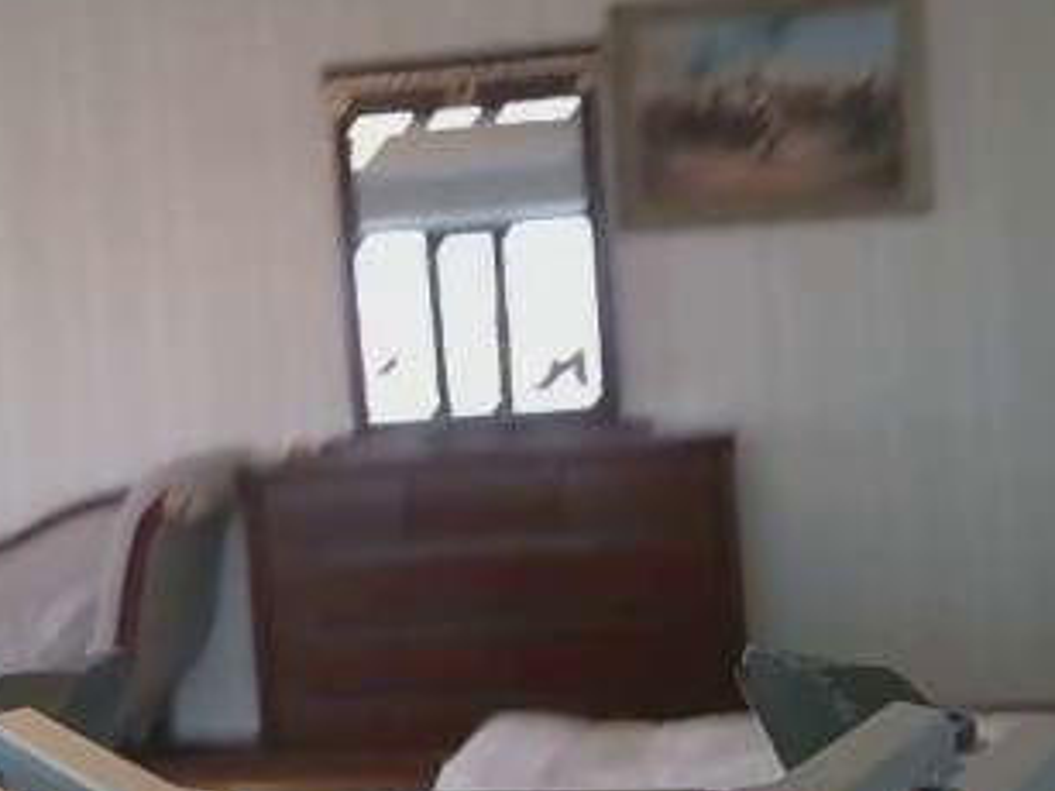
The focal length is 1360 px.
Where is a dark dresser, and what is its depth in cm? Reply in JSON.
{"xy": [496, 589], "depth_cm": 318.0}
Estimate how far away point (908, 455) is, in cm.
351.9
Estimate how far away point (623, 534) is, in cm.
314.4
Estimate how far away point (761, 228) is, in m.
3.554
